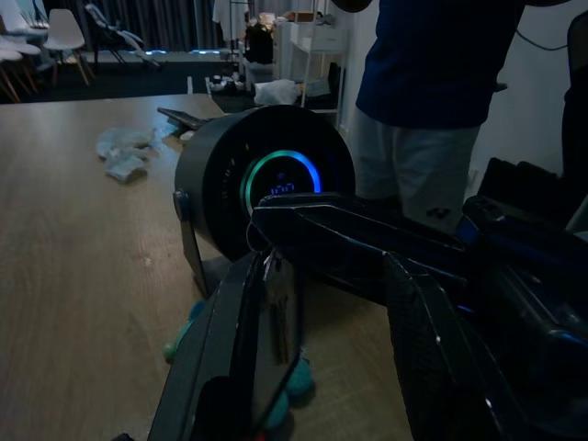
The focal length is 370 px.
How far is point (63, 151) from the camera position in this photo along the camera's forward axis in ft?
2.252

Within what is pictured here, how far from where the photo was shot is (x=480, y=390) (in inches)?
2.52

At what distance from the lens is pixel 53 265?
1.348 ft

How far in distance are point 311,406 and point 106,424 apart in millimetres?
149

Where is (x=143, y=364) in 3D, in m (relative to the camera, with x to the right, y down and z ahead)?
(-0.128, 0.117, 0.308)

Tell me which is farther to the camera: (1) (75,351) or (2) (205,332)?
(1) (75,351)

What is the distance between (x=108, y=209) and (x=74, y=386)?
0.288 metres

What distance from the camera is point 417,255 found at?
0.119 meters

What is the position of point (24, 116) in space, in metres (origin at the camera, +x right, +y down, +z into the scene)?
(-0.650, -0.259, 0.869)

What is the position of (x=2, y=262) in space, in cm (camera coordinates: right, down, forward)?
(-33.4, 4.2, 41.4)

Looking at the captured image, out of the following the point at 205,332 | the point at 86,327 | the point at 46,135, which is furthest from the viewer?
the point at 46,135

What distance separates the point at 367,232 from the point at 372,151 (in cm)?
92.8

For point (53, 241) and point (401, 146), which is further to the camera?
point (401, 146)

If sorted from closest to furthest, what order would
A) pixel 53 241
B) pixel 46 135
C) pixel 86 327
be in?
pixel 86 327 < pixel 53 241 < pixel 46 135

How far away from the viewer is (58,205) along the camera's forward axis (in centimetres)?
52.3

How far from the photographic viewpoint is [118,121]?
84.5 cm

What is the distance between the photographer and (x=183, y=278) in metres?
0.399

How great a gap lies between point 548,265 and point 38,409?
13.22 inches

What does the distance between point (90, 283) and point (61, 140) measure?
1.612 ft

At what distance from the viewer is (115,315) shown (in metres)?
0.352

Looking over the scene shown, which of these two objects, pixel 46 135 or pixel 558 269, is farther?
pixel 46 135

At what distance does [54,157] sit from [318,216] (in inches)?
27.83

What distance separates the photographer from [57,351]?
1.035 ft
